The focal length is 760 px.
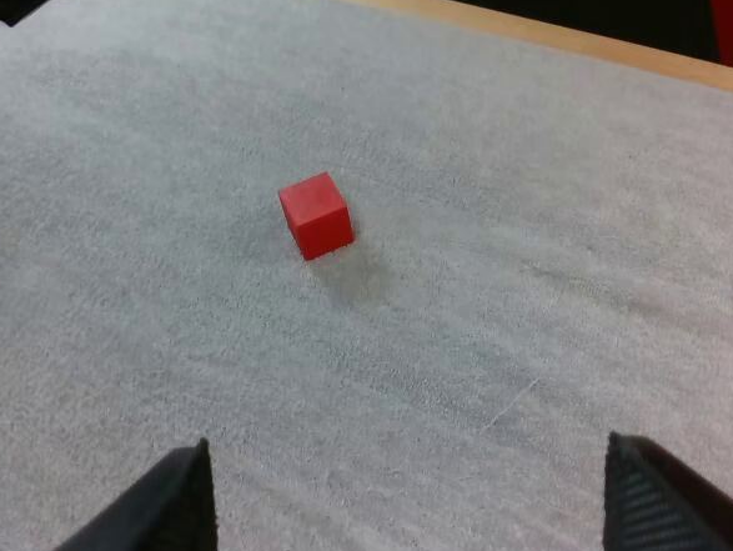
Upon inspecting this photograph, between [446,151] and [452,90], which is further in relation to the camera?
[452,90]

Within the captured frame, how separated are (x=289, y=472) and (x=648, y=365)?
22.7 centimetres

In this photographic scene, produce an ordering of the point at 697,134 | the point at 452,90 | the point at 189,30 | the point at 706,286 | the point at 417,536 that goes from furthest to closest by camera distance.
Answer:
the point at 189,30
the point at 452,90
the point at 697,134
the point at 706,286
the point at 417,536

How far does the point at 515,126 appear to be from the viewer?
1.998ft

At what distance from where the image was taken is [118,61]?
28.41 inches

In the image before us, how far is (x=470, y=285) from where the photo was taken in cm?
51.8

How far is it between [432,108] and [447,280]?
0.181 m

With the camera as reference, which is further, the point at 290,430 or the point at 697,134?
the point at 697,134

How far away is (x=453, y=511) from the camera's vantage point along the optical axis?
0.426 meters

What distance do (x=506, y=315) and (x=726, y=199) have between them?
0.183 m

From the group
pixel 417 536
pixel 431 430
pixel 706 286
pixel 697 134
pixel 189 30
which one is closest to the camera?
pixel 417 536

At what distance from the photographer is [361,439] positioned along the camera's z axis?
45.8cm

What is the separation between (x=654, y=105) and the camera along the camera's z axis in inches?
23.79

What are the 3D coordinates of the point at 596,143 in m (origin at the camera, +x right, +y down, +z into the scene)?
(0.176, -0.102, 0.587)

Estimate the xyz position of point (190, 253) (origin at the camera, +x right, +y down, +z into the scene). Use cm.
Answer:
(-13.1, -1.7, 56.6)

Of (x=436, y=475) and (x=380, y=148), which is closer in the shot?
(x=436, y=475)

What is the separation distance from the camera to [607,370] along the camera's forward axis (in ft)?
1.534

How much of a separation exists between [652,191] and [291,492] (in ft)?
1.082

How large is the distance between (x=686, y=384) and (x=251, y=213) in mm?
327

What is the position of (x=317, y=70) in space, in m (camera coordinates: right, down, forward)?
(-0.043, -0.183, 0.682)

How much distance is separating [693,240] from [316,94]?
0.330 metres

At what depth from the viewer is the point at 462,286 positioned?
0.518 m

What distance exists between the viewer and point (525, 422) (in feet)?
1.486
